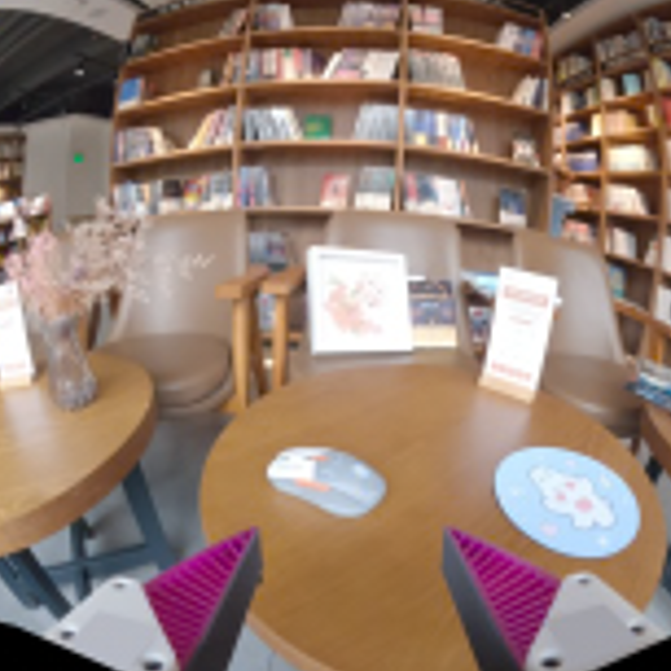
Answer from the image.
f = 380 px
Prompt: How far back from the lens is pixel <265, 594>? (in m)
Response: It's 0.256 m away.

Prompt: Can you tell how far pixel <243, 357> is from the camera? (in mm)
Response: Somewhere near 994 mm.

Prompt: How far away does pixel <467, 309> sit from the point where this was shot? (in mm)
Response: 1158 mm or so.

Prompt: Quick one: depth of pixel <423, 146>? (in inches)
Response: The camera is 71.1 in from pixel <423, 146>.

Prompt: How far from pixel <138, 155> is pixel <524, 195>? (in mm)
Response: ~2273 mm

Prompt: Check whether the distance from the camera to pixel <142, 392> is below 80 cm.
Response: Yes

